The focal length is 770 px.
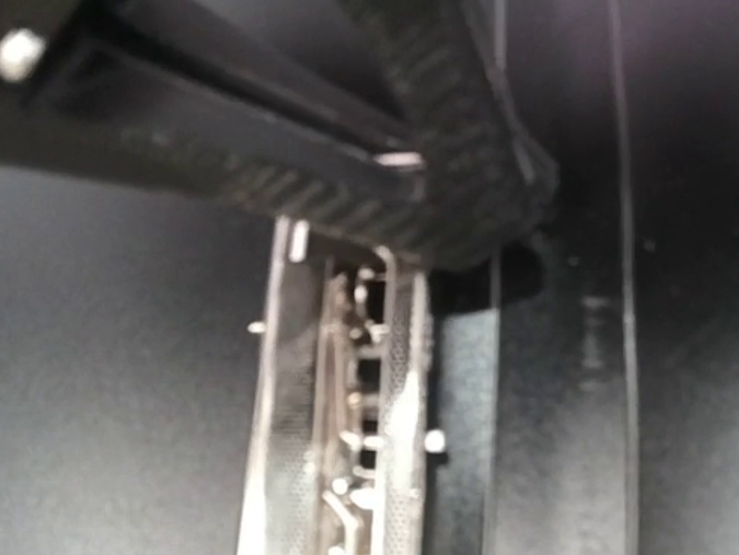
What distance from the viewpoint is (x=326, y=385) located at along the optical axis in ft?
0.387

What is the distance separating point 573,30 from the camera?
0.435 ft

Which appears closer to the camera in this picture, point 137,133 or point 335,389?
point 137,133

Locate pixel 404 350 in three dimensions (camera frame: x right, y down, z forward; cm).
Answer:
(0.5, 1.1, 11.5)

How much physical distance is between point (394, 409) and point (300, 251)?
1.17 inches

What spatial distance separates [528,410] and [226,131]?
0.058m

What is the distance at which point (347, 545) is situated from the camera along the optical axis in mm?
109

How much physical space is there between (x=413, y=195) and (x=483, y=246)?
0.043 feet

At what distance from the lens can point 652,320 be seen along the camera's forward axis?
11.0 centimetres

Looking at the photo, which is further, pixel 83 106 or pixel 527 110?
pixel 527 110

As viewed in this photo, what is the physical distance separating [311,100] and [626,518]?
7.3 centimetres

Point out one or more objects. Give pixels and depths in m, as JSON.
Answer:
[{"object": "clip", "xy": [349, 474], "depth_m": 0.114}]

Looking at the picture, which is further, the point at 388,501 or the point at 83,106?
the point at 388,501

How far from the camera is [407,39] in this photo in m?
0.078

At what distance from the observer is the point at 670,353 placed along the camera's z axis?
0.108 m

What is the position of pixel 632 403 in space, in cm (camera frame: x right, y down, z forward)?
(3.8, 1.8, 10.6)

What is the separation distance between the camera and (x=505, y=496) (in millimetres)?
107

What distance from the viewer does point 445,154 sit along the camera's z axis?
90mm
